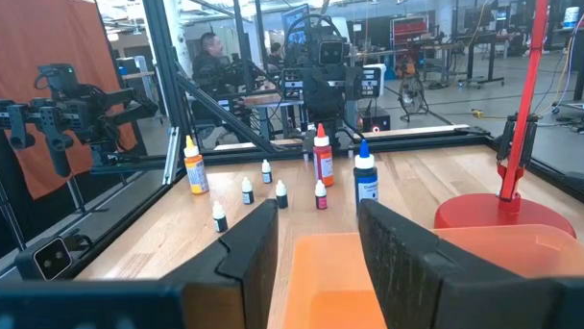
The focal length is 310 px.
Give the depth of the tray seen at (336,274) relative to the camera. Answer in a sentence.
The camera is 0.33 m from the tray seen at (336,274).
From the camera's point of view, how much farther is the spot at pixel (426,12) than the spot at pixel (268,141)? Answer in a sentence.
The spot at pixel (426,12) is 2.79 m farther back.
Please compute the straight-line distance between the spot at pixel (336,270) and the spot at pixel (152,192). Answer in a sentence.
That's roughly 0.48 m.
